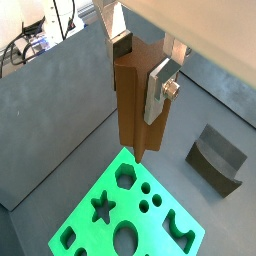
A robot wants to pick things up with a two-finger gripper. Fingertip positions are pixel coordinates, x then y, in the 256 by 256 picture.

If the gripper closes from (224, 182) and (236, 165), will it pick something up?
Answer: No

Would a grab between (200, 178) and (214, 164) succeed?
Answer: Yes

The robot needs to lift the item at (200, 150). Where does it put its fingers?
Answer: [[208, 185], [219, 167]]

